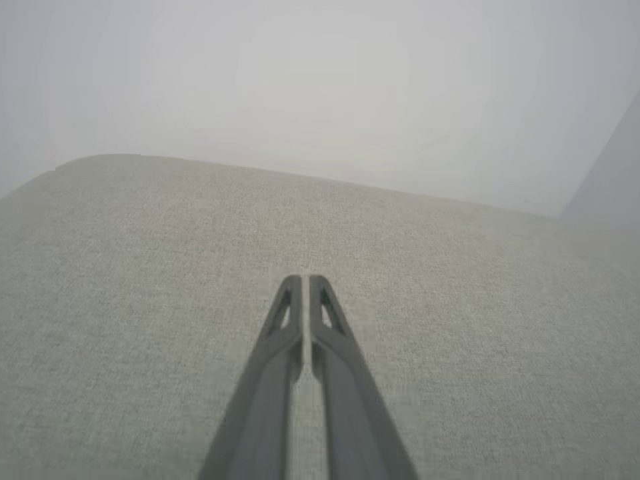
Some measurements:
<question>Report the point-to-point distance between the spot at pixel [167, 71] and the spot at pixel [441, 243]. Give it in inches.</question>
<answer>The distance separating the spot at pixel [167, 71] and the spot at pixel [441, 243] is roughly 22.5 inches.</answer>
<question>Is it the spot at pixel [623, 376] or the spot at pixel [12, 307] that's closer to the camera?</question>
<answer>Looking at the spot at pixel [623, 376] and the spot at pixel [12, 307], the camera sits closer to the spot at pixel [12, 307].</answer>
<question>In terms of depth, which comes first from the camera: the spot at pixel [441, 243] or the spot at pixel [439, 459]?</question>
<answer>Comparing the spot at pixel [441, 243] and the spot at pixel [439, 459], the smaller distance from the camera belongs to the spot at pixel [439, 459].</answer>
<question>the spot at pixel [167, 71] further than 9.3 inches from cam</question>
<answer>Yes.</answer>
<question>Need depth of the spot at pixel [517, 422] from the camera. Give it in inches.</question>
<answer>The depth of the spot at pixel [517, 422] is 8.5 inches.</answer>
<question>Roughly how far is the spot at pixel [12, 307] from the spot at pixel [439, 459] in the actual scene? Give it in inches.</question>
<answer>The estimated distance from the spot at pixel [439, 459] to the spot at pixel [12, 307] is 11.7 inches.</answer>
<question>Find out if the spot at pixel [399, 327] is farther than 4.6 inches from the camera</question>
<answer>Yes.</answer>
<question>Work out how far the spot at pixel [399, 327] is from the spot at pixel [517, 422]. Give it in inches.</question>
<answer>Going straight from the spot at pixel [399, 327] to the spot at pixel [517, 422] covers 3.7 inches.</answer>
